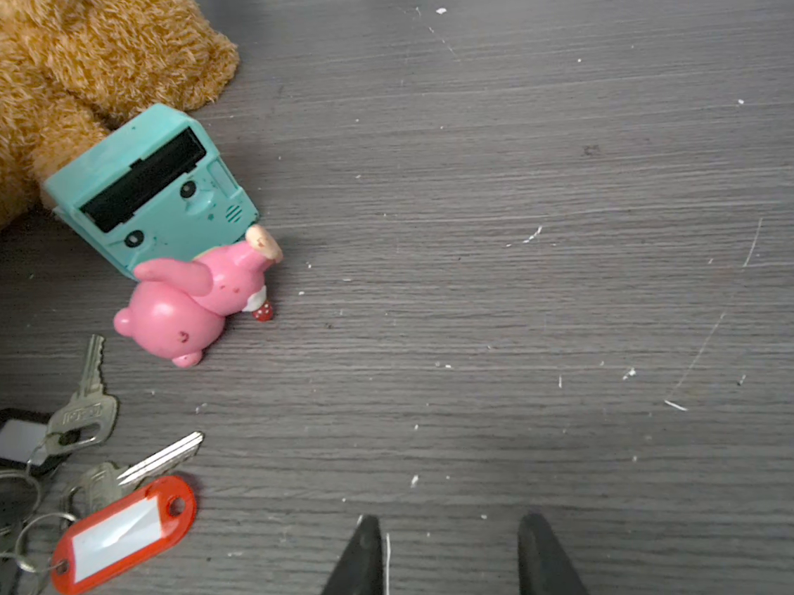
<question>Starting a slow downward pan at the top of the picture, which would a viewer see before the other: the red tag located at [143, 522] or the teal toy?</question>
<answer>the teal toy</answer>
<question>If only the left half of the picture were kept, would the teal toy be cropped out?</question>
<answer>no</answer>
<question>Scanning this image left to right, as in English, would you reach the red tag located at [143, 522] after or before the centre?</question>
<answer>before</answer>
